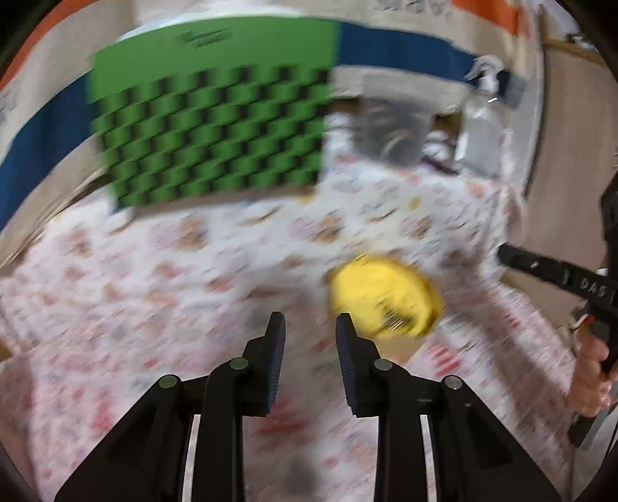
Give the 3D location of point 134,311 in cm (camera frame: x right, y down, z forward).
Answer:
(-20.8, 6.4, 22.4)

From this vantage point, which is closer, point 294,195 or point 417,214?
point 294,195

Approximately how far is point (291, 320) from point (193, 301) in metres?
0.113

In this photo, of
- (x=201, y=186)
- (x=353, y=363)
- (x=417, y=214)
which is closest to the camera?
(x=353, y=363)

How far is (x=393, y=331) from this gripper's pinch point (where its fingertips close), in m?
0.102

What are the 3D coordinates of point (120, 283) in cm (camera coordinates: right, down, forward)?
(-20.0, 2.7, 19.4)

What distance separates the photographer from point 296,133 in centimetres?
14.8

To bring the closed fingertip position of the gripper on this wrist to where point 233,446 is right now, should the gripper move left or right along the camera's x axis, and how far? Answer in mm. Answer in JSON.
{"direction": "left", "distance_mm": 18}

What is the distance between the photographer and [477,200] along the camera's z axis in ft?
0.857

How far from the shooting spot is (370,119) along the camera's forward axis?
219mm

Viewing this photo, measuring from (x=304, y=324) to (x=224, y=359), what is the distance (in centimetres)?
9.0

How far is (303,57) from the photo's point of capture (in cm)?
11.2

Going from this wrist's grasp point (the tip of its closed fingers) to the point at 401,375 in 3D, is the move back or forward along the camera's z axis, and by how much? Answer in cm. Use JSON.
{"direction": "back", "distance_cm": 6.1}

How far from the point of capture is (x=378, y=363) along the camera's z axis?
2.99 inches

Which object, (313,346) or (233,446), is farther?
(313,346)

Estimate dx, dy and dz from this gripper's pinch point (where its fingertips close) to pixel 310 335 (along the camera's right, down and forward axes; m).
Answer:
(0.003, 0.043, 0.100)

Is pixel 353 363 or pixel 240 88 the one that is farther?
pixel 240 88

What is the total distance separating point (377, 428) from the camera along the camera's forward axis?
0.151m

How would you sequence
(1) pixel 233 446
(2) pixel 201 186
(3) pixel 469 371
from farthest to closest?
(3) pixel 469 371, (2) pixel 201 186, (1) pixel 233 446

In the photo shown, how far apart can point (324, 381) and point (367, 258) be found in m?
0.146

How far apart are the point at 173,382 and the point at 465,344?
0.276 meters

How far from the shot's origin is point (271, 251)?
229 mm

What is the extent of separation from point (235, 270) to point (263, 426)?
0.491ft

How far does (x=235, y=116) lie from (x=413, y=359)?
10.16 inches

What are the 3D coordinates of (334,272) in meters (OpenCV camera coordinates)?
(0.029, 0.015, 0.250)

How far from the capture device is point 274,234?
0.716 feet

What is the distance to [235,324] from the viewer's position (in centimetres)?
23.2
